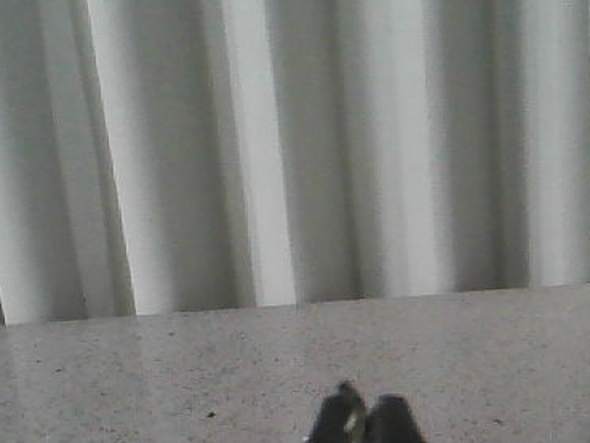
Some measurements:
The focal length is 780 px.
Q1. Depth estimate for the point at (307,208), please. Answer in inches.
A1. About 27.2in from the camera.

Q2. Depth estimate for the point at (192,333), please. Answer in inches.
A2. About 25.9in from the camera.

Q3. Depth estimate for the point at (115,440), please. Answer in inches.
A3. About 19.1in from the camera.

